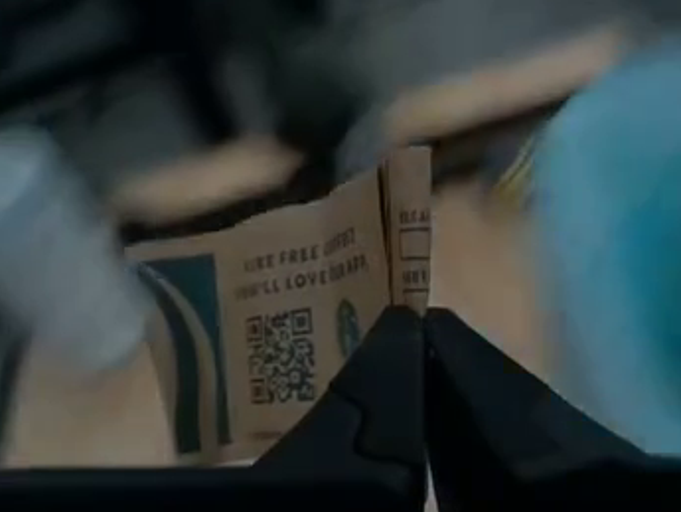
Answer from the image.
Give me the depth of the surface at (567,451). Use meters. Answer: 0.061 meters
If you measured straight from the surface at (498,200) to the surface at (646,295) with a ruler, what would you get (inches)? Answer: 13.0 inches
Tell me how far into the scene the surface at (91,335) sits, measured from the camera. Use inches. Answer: 23.7 inches
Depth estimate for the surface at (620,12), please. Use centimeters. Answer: 177.8 centimeters
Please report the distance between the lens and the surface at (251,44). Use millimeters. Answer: 606 millimeters
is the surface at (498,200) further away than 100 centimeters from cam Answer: No
